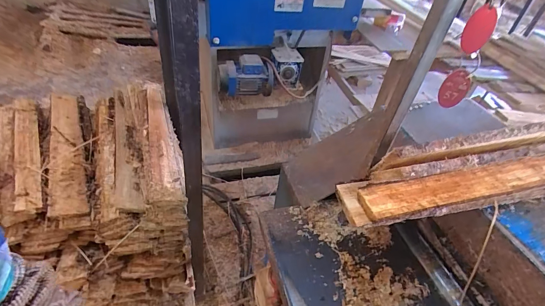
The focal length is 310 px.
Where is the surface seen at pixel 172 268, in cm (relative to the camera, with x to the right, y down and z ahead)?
(-28.5, 33.1, 87.5)

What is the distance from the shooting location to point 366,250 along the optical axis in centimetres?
50.9

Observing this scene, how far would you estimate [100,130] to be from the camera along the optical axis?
3.053 feet

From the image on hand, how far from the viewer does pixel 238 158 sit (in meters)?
1.767

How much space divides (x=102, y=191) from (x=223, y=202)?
0.872 m

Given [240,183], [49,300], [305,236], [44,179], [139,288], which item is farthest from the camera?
[240,183]

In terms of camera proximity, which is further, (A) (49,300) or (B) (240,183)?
(B) (240,183)

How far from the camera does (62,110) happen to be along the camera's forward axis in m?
0.955

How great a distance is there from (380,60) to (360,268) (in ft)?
6.696

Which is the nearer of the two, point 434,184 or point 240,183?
point 434,184

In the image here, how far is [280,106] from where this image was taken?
1.682 m

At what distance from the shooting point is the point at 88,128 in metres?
0.989

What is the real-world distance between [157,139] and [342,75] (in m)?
1.734

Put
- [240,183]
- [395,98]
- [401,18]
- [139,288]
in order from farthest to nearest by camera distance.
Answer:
1. [240,183]
2. [401,18]
3. [139,288]
4. [395,98]

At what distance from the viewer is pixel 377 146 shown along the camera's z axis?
0.432 meters

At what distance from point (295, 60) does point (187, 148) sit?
834 mm

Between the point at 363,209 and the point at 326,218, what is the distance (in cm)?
15.5

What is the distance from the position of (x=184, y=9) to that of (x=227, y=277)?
111.8 cm

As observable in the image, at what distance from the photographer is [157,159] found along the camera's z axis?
0.766 metres

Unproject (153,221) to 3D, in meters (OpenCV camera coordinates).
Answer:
(-0.281, 0.162, 0.726)

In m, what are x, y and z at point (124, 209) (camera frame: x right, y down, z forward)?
(-0.341, 0.129, 0.705)

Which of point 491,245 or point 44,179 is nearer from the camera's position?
point 491,245

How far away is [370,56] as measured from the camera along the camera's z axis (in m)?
2.141
